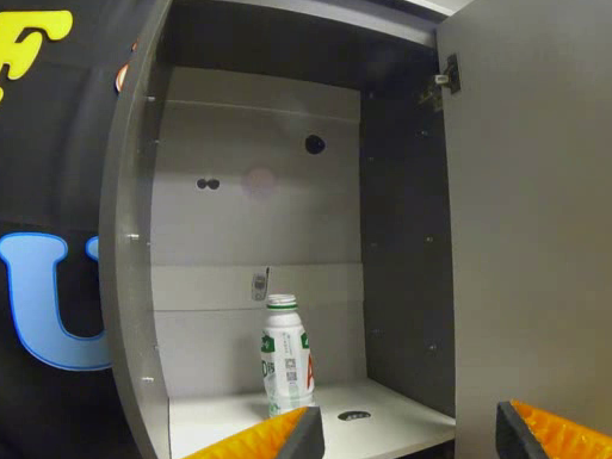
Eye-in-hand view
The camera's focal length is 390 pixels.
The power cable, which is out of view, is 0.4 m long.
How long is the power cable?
0.4 m long.

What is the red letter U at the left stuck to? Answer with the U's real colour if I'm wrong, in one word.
Blue

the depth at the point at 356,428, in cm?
Roughly 42.1 centimeters.

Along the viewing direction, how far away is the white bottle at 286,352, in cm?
Roughly 44.4 centimeters.

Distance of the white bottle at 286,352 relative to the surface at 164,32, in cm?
Roughly 45.5 centimeters.

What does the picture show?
An open grey cabinet with a white bottle standing inside, seen past a gripper's orange-padded fingers.

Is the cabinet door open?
Yes, it's open.

